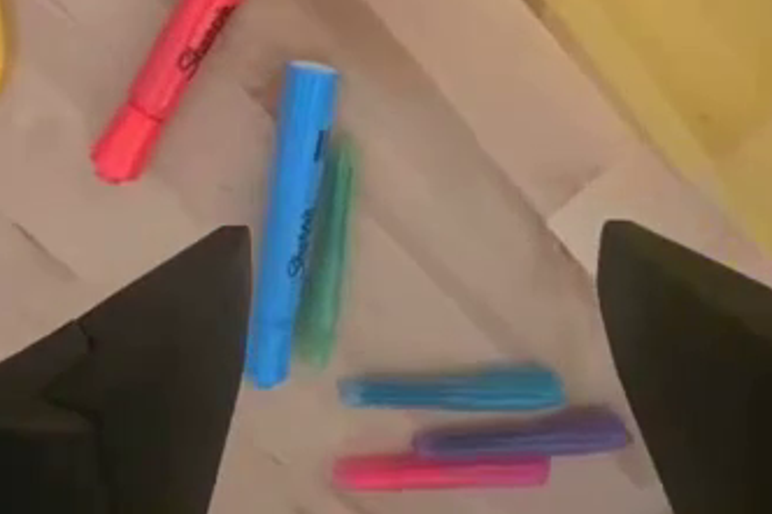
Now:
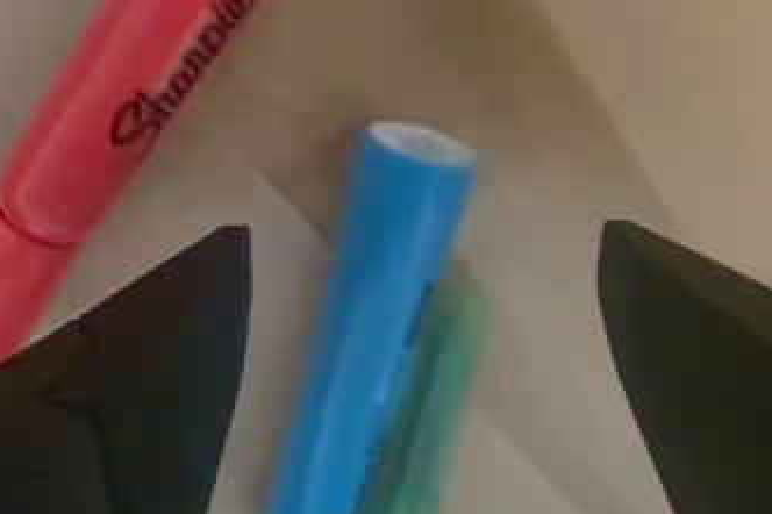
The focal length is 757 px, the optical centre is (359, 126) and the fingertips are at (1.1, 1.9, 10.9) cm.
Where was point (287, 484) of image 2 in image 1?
[266, 236]
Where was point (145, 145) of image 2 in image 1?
[192, 70]
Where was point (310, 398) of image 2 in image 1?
[272, 193]
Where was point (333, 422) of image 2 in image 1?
[283, 202]
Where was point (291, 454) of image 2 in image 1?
[267, 225]
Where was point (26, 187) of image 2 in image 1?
[143, 91]
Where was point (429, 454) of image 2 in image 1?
[337, 228]
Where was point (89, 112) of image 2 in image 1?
[169, 56]
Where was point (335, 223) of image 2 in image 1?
[277, 108]
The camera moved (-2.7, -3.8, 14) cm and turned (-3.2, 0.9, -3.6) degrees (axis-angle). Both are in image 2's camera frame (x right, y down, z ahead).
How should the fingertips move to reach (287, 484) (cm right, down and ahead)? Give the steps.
Same point in image 1: (266, 236)
Lens distortion: small
Corrected for the turn = (266, 236) rotated by (3.2, -0.9, 3.6) degrees = (249, 187)
Shift in y = 187 - 484 = -297 px
Pixels from centre = 187 - 126 = 61 px
Depth = (focal length * move down - pixels from centre * move ahead) / shift = (757 * (-3.8) - 61 * 14) / (-297) = (-2876.6 - 854) / (-297) = -3730.6 / (-297) = 12.6 cm
Right of the camera = (x - centre x) * depth / focal length = (287 - 359) * 12.6 / 757 = -1.2 cm
Down from the camera = (y - centre y) * depth / focal length = (484 - 126) * 12.6 / 757 = 6.0 cm
From the fingertips = (right, down, depth) - fingertips = (-1.2, 6.0, 12.6) - (1.1, 1.9, 10.9) = (-2.3, 4.1, 1.7) cm
If I closed now, would that point be between the fingertips? no
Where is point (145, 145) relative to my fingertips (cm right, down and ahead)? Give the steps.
Same point in image 1: (192, 70)
Lens distortion: small
Corrected for the turn = (192, 70) rotated by (3.2, -0.9, 3.6) degrees = (184, 16)
Shift in y = 16 - 145 = -129 px
Pixels from centre = 16 - 126 = -110 px
Depth = (focal length * move down - pixels from centre * move ahead) / shift = (757 * (-3.8) - (-110) * 14) / (-129) = (-2876.6 - (-1540)) / (-129) = -1336.6 / (-129) = 10.4 cm
Right of the camera = (x - centre x) * depth / focal length = (145 - 359) * 10.4 / 757 = -2.9 cm
Down from the camera = (y - centre y) * depth / focal length = (145 - 126) * 10.4 / 757 = 0.3 cm
From the fingertips = (right, down, depth) - fingertips = (-2.9, 0.3, 10.4) - (1.1, 1.9, 10.9) = (-4.0, -1.6, -0.5) cm
If I closed now, would that point be between the fingertips? maybe
